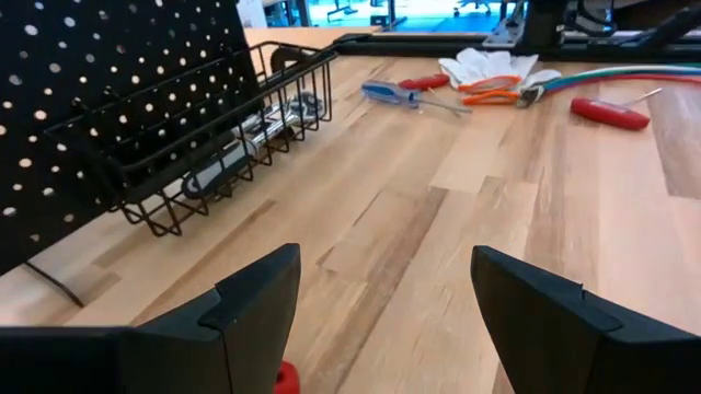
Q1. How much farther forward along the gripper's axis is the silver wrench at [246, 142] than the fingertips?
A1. approx. 10.0 inches

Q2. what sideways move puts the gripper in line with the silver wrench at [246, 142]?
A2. 4.6 inches left

